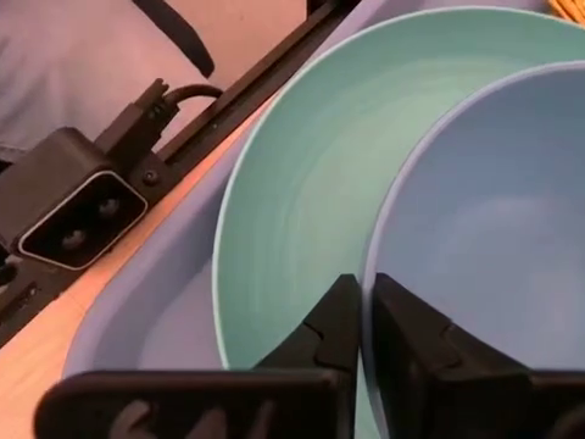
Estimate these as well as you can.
[request] Tell me the distance from the camera to the small blue bowl near (x=541, y=244). I need it in cm.
[reply] 13.2
[request] What's the distance to the spot at pixel (x=227, y=364) from the camera position? I need it in cm.
[reply] 14.3
[request] how far behind the spot at pixel (x=168, y=177), depth-wise, is the spot at pixel (x=63, y=103)? I need it in cm.
[reply] 21.2
[request] Estimate the camera's range to the spot at pixel (x=344, y=195). I need it in cm.
[reply] 19.1
